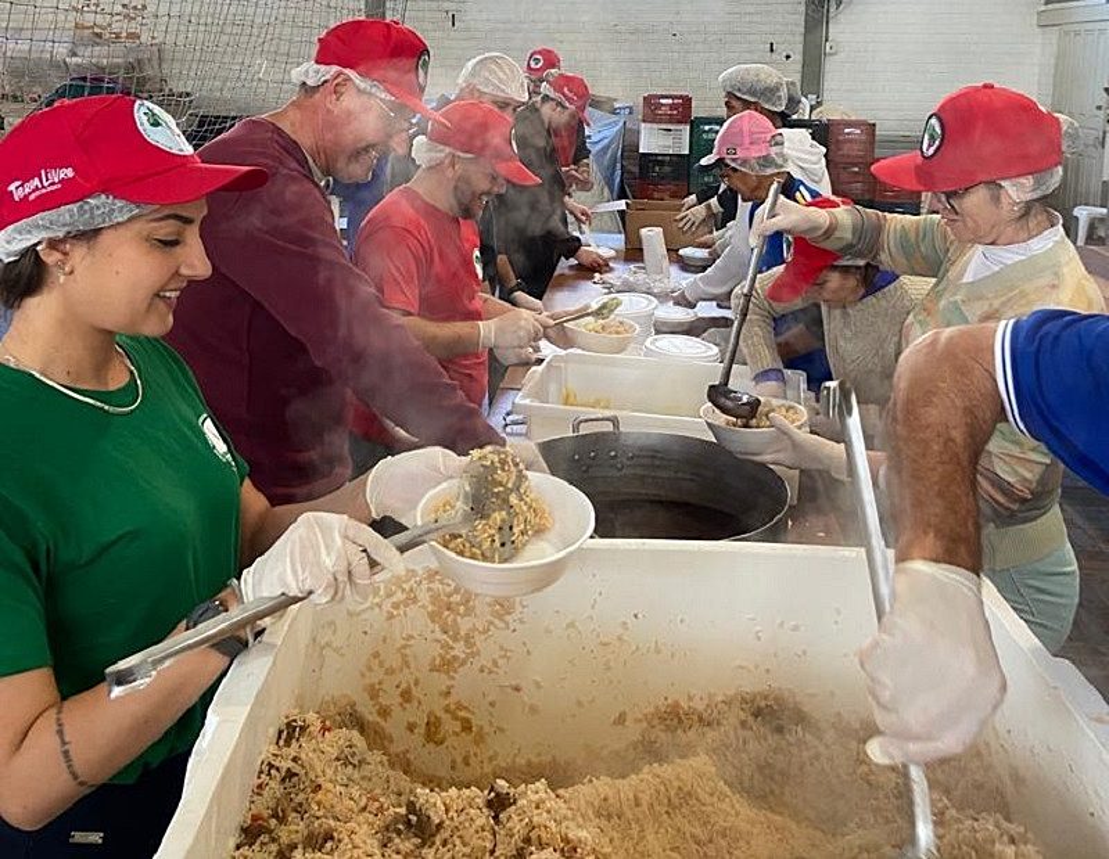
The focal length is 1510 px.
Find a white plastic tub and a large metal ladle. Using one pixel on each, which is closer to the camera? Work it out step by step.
White plastic tub: pixel (627, 394), depth ≈ 263.3 cm
Large metal ladle: pixel (722, 391), depth ≈ 233.0 cm
Comparison: 233.0 < 263.3
Closer to the camera: large metal ladle
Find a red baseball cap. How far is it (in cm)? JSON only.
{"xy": [977, 142], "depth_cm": 204.9}
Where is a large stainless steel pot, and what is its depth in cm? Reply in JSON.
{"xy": [668, 485], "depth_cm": 214.8}
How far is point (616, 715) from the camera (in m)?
1.84
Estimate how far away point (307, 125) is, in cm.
220.4
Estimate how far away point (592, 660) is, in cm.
183.2
